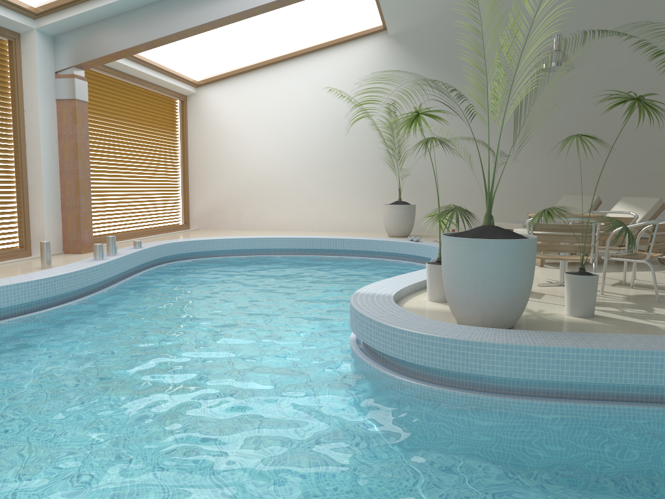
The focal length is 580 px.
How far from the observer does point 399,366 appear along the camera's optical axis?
3887 millimetres

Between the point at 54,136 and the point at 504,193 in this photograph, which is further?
the point at 504,193

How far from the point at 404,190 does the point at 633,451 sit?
389 inches

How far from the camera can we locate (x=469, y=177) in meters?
12.1

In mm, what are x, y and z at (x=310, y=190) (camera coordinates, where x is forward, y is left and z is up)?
(12706, 480, 1297)

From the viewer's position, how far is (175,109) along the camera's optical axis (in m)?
13.0

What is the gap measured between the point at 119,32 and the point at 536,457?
757 cm

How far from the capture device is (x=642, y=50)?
11286mm

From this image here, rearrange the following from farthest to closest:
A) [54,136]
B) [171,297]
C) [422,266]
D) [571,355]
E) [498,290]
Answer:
[422,266], [54,136], [171,297], [498,290], [571,355]

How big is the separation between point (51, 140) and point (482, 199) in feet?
26.8

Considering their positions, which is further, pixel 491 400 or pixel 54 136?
pixel 54 136

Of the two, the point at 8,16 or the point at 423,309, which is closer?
the point at 423,309

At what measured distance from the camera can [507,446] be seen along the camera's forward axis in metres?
2.78

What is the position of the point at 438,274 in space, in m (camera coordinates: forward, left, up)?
(4.91, -0.90, -0.21)

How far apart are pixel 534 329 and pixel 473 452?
1570 mm

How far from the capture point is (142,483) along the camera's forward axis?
2417 millimetres

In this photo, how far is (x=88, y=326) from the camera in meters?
5.11

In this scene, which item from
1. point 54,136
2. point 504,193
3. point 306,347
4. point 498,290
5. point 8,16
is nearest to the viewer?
point 498,290

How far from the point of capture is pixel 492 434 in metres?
2.91

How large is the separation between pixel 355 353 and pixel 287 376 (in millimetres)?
720

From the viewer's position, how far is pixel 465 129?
473 inches

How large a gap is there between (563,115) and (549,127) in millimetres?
358

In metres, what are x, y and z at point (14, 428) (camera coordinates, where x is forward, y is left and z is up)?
(2.95, 1.63, -0.92)
